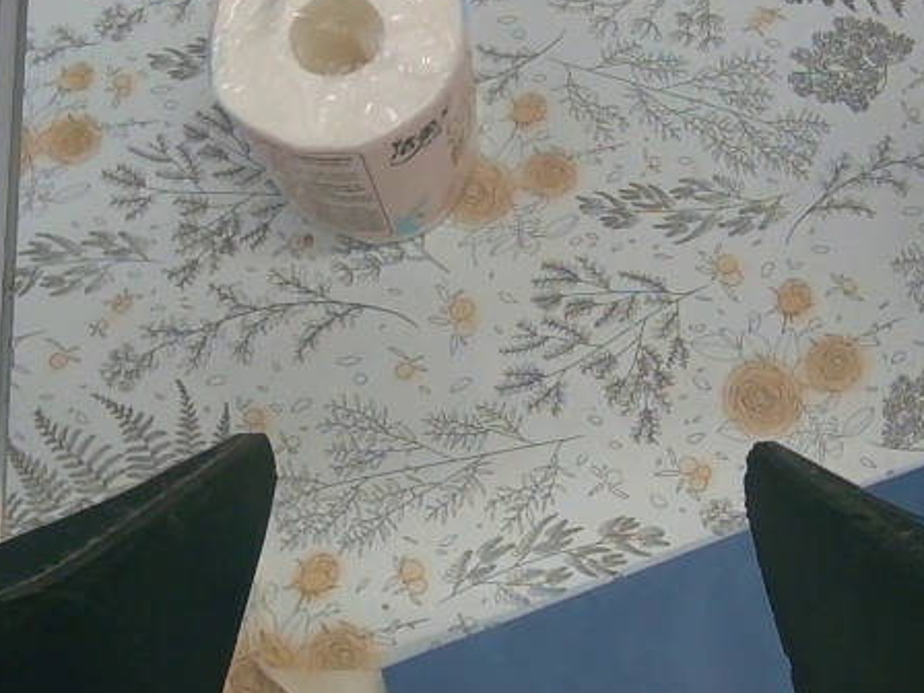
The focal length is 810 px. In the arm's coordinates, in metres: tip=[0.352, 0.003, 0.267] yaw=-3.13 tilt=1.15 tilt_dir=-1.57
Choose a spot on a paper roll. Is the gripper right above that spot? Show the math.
Paper roll: pixel (339, 44)
Where the gripper would land: (502, 538)
Offset right in the picture ≈ -0.071 m
Offset up in the picture ≈ 0.196 m
Picture right, in the arm's axes = (cos(yaw), sin(yaw)) = (cos(-3.13), sin(-3.13)) = (-1.000, -0.012)
Picture up, in the arm's axes = (-sin(yaw), cos(yaw)) = (0.012, -1.000)
Move = offset right × picture right + offset up × picture up = -0.071 × (-1.000, -0.012) + 0.196 × (0.012, -1.000) = (0.073, -0.195) m
Target = tip + move = (0.352, 0.003) + (0.073, -0.195) = (0.425, -0.192) m
Distance to move = √(0.073² + (-0.195)²) = 0.208 m
Lined up (within 0.02 m)? 0.208 ≥ 0.02, so no
